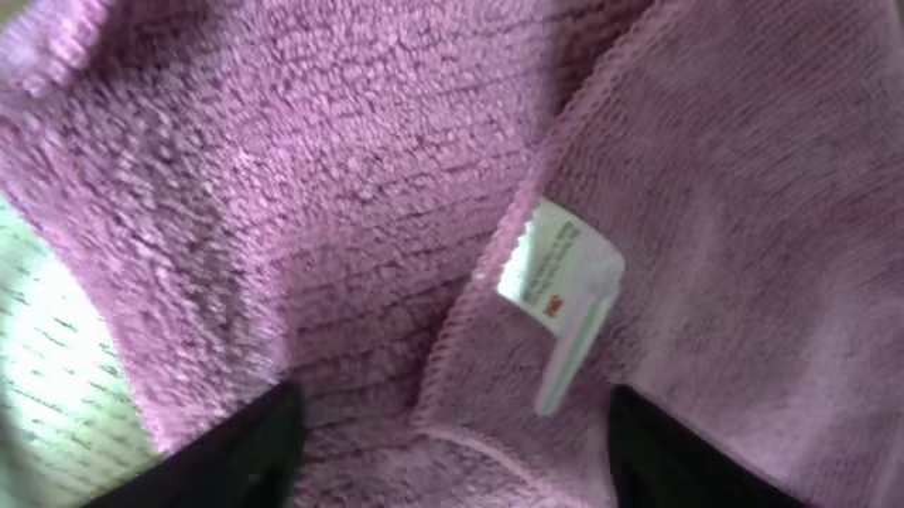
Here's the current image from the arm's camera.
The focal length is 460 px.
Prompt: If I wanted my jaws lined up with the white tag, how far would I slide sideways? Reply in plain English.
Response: 25 millimeters right or so.

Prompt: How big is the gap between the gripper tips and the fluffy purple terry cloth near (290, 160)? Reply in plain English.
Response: My estimate: 60 millimeters.

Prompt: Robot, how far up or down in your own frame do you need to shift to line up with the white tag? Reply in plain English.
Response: You need 25 millimeters up.

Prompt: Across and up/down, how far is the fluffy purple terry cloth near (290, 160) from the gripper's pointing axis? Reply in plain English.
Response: You'd move 29 millimeters left and 51 millimeters up.

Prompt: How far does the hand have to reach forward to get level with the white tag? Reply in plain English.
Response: Still 19 millimeters.

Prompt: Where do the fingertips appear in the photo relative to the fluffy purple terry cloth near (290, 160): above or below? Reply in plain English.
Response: In the photo, the fingertips are below the fluffy purple terry cloth near (290, 160).

